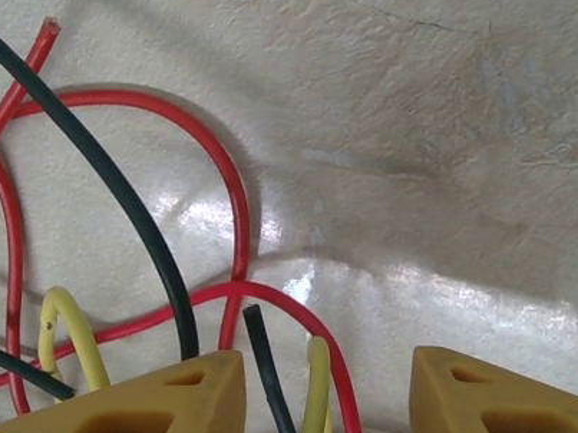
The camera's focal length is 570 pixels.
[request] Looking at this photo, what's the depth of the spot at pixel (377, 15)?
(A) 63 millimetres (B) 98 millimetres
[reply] (B)
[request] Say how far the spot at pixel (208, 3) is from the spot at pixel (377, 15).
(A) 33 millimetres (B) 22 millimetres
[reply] (A)
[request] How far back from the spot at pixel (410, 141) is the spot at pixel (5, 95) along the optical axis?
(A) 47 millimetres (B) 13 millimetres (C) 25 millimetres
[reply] (C)
